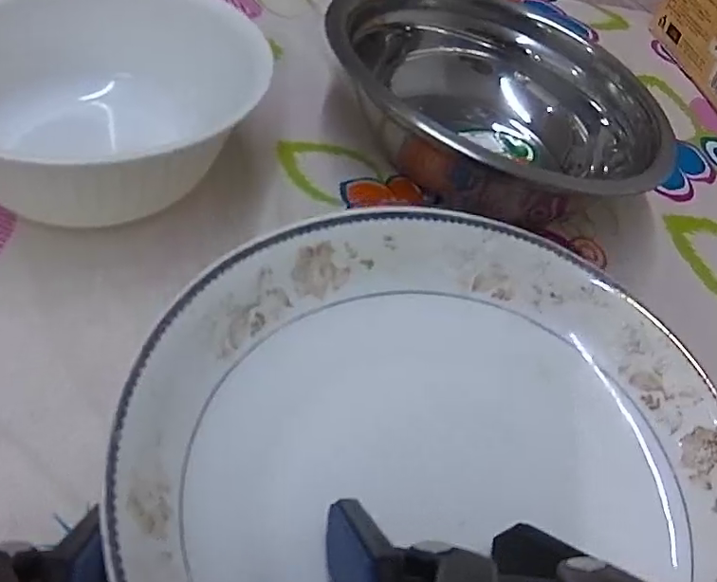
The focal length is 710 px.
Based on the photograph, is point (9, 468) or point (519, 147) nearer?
point (9, 468)

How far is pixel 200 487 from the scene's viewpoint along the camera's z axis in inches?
5.90

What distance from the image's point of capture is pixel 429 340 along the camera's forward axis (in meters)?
0.195

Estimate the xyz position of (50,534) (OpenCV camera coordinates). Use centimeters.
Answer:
(-7.1, 5.7, 14.8)

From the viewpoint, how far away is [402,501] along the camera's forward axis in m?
0.167

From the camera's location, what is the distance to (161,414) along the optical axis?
0.147 metres

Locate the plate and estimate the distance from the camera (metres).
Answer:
[435,437], 0.180 metres

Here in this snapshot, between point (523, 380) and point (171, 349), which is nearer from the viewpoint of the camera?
point (171, 349)

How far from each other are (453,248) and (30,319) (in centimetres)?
12.2

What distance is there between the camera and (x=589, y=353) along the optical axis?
203 millimetres

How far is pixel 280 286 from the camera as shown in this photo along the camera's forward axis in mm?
178

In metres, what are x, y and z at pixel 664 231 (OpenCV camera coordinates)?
(0.137, -0.028, 0.293)

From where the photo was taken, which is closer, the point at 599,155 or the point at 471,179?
the point at 471,179

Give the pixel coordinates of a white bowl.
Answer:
[89,96]

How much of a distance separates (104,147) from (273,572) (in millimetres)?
161

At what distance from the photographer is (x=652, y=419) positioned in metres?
0.191

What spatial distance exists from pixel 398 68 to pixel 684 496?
0.189 meters

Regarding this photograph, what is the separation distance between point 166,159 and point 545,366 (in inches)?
4.72

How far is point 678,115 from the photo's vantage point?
37.8cm

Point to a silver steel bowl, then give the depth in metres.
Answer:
[502,86], 0.291 metres
